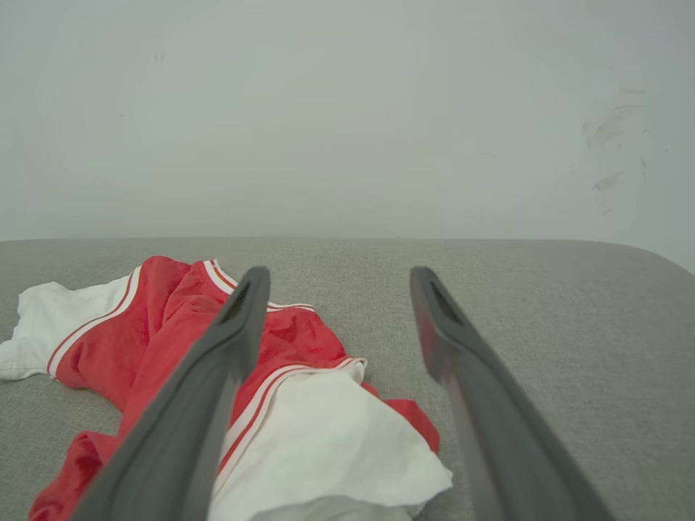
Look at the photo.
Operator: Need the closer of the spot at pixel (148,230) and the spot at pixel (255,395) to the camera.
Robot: spot at pixel (255,395)
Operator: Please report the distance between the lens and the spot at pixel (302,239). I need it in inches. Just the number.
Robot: 19.2
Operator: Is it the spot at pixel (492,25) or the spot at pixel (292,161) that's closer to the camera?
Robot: spot at pixel (492,25)
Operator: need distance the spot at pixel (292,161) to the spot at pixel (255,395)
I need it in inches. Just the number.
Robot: 19.8
